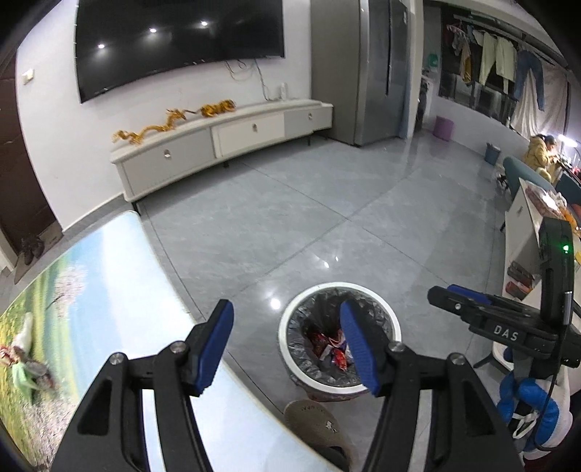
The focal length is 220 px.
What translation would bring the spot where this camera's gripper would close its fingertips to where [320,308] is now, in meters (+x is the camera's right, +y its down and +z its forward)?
(0.072, 0.104, 0.340)

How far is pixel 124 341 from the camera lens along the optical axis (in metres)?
0.19

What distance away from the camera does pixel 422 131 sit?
283.1 cm

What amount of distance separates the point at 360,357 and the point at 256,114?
5.261 feet

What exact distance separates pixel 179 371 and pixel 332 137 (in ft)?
7.40

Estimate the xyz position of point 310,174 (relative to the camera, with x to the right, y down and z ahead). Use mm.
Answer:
(153, -467, 1440)

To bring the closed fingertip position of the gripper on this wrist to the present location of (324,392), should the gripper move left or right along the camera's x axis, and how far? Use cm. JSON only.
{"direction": "right", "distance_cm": 6.3}

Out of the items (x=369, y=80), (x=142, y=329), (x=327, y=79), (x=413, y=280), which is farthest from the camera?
(x=327, y=79)

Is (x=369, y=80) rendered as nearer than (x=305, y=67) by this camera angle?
Yes

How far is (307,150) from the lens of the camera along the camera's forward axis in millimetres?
1781

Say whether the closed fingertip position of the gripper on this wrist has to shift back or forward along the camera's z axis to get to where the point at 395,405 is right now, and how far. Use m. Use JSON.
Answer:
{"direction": "back", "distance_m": 0.083}

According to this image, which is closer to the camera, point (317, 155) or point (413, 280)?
point (413, 280)

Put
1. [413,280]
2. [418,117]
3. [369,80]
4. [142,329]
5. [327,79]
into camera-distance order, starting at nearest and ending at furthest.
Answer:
[142,329], [413,280], [369,80], [327,79], [418,117]

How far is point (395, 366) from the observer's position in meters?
0.07

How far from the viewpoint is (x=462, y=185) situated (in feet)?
4.86

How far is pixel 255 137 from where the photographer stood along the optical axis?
1.46 meters

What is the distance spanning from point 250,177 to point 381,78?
60.38 inches

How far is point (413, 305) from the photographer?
28.21 inches

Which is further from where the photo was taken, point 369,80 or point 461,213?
point 369,80

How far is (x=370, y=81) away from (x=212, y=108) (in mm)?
1296

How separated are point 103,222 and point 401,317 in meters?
1.76

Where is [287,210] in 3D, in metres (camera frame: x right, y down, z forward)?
(-0.002, -0.174, 1.138)

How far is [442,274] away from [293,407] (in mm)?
811

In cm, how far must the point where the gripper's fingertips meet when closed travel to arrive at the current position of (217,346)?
5.5

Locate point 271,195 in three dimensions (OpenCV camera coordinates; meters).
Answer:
(-0.095, -0.280, 1.249)

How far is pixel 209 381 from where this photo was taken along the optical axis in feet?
0.23

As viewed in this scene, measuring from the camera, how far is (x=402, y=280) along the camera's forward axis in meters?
0.80
